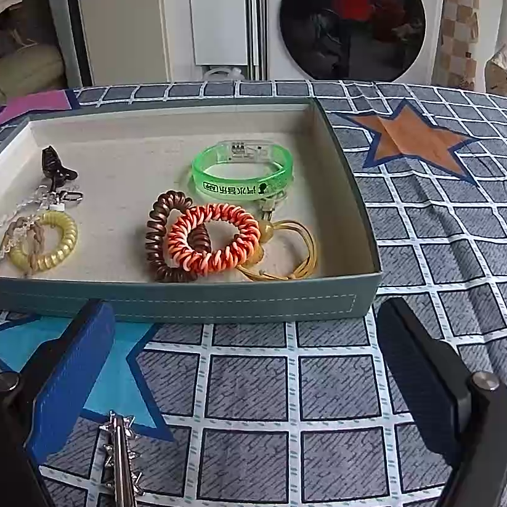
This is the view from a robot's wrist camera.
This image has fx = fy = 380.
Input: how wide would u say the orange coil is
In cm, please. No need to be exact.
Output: 5 cm.
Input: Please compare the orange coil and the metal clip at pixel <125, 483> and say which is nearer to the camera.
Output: The metal clip.
